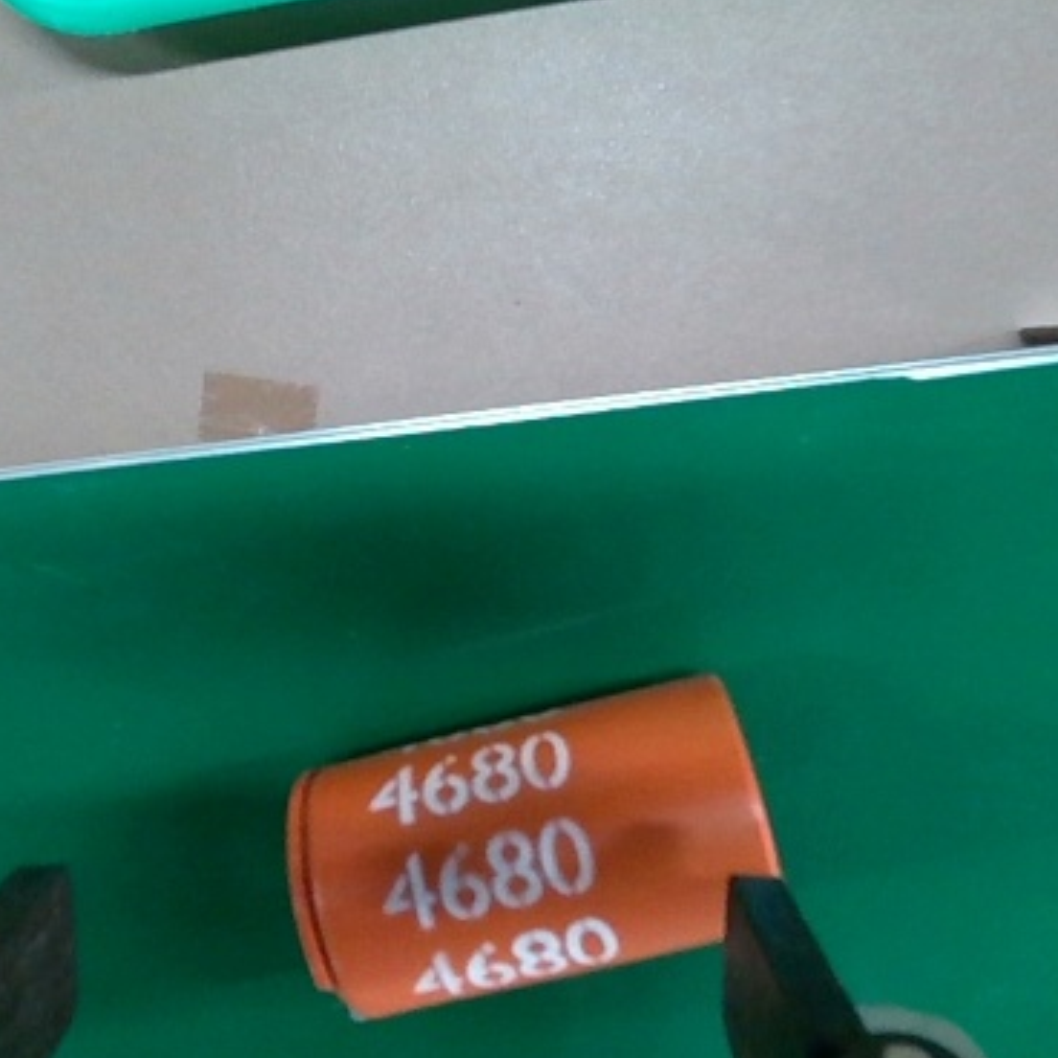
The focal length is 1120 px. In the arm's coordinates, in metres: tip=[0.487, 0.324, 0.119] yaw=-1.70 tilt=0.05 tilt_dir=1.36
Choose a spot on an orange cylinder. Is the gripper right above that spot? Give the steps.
Orange cylinder: at (567, 840)
Spot straight below the gripper: (424, 834)
Offset right in the picture ~ 0.024 m
Offset up in the picture ~ 0.000 m
Picture right, in the arm's axes = (cos(yaw), sin(yaw)) = (cos(-1.70), sin(-1.70)) = (-0.129, -0.992)
Picture up, in the arm's axes = (-sin(yaw), cos(yaw)) = (0.992, -0.129)
Move = offset right * picture right + offset up * picture up = 0.024 * (-0.129, -0.992) + 0.000 * (0.992, -0.129) = (-0.003, -0.024) m
Target = tip + move = (0.487, 0.324) + (-0.003, -0.024) = (0.484, 0.300) m
Distance to move = sqrt((-0.003)**2 + (-0.024)**2) = 0.024 m
Lined up (within 0.02 m)? 0.024 >= 0.02, so no
